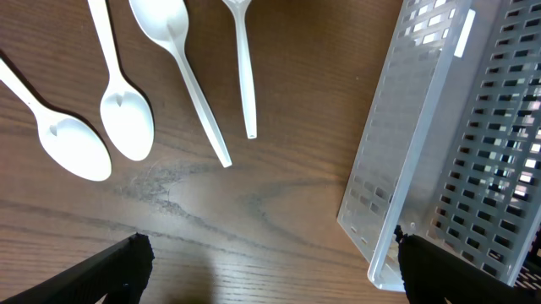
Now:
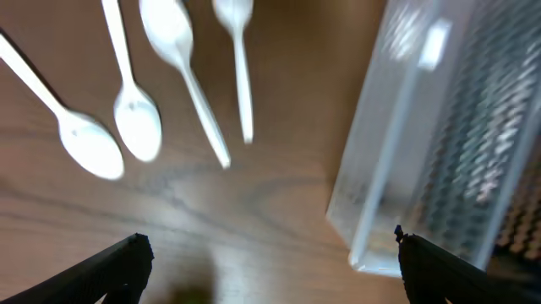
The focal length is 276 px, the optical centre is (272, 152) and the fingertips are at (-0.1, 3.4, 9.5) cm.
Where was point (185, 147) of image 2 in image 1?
[180, 145]
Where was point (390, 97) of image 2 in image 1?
[417, 89]
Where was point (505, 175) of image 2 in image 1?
out of view
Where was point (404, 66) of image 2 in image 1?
[430, 53]
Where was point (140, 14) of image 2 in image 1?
out of view
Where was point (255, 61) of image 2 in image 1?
[258, 51]
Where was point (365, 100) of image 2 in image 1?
[381, 94]
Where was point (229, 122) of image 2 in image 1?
[227, 120]
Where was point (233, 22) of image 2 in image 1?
out of view
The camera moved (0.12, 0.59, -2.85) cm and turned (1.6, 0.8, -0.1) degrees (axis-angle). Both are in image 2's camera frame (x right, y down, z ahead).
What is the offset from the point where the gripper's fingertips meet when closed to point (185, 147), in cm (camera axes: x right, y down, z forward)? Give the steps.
In image 1: (180, 145)
Lens distortion: small
Without the rotation = (180, 145) rotated by (-1.6, -0.8, 0.1) degrees = (176, 153)
Parallax in x = 176 - 185 = -9 px, too small to triangulate
Depth ≈ 26.5 cm
Right of the camera = (x - centre x) · depth / focal length = (185 - 272) · 26.5 / 276 = -8.4 cm
Down from the camera = (y - centre y) · depth / focal length = (147 - 152) · 26.5 / 276 = -0.5 cm
Offset = (right, down, depth) - fingertips = (-8.4, -0.5, 26.5) - (-0.1, 3.4, 9.5) = (-8.3, -3.9, 17.0) cm
Would the fingertips close on that exact spot? no
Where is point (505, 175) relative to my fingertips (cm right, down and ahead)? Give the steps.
In image 1: out of view, so can't triangulate
Depth ≈ 23.5 cm
Right of the camera ≈ 20.2 cm
Down from the camera ≈ 2.0 cm
Offset = (right, down, depth) - fingertips = (20.2, 2.0, 23.5) - (-0.1, 3.4, 9.5) = (20.3, -1.4, 14.0) cm
Would the fingertips close on that exact spot? no
